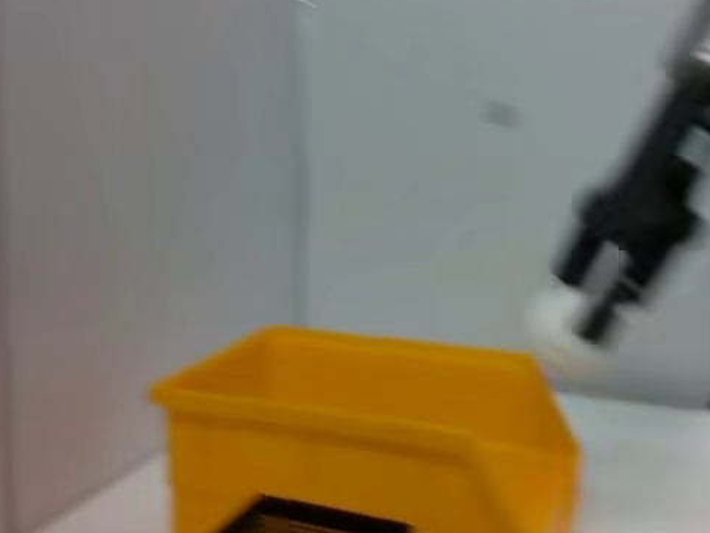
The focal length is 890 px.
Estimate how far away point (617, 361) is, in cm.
83.2
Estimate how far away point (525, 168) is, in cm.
83.4
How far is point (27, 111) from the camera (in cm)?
54.3
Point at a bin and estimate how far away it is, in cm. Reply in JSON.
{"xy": [368, 418], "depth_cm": 44.3}
